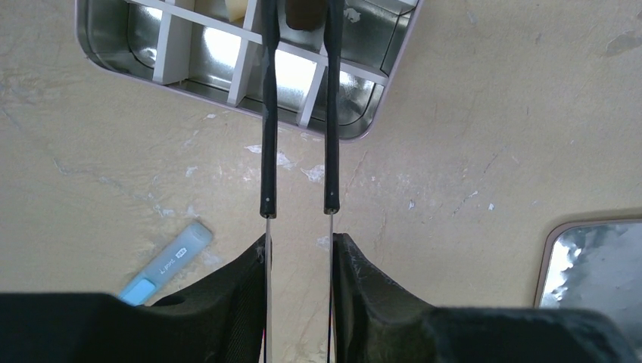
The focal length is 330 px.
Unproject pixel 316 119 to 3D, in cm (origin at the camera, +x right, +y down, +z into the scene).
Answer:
(-0.8, -5.1, 25.1)

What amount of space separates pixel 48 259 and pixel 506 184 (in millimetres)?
431

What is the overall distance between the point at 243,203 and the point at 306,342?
17.5 cm

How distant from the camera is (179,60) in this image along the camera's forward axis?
0.703 ft

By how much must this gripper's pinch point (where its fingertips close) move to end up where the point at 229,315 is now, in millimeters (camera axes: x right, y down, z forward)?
(-12, 3, -80)

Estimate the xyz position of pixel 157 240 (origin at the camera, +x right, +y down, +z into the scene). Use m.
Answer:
(-0.157, 0.052, 0.302)

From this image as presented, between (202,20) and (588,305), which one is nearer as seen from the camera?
(202,20)

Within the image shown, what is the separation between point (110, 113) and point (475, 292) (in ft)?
1.206

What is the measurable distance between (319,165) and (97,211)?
0.671ft

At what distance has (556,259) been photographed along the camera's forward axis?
30.4cm

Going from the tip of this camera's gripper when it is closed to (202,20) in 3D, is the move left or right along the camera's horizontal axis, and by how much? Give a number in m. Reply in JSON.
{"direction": "left", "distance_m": 0.062}

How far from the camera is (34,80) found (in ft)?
0.809

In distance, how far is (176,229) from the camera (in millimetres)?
297

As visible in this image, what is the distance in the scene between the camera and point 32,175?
0.908ft

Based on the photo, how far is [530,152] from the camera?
26.9 centimetres

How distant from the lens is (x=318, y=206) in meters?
0.288

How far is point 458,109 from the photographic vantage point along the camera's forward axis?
0.256 metres

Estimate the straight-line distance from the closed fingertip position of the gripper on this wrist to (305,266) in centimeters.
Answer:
17.4

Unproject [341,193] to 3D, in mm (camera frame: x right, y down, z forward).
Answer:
(14, 7, 284)

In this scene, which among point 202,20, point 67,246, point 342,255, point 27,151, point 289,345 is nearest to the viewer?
point 342,255

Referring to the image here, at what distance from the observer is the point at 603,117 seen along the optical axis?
10.15 inches

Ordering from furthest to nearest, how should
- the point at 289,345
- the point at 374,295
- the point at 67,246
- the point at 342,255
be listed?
the point at 289,345 → the point at 67,246 → the point at 342,255 → the point at 374,295

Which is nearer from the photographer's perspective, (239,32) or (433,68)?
(239,32)

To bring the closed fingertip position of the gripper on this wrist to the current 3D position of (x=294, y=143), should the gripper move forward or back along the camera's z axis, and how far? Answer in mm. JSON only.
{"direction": "forward", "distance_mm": 118}

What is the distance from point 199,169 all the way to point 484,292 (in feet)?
0.977

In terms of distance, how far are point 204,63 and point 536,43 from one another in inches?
9.64
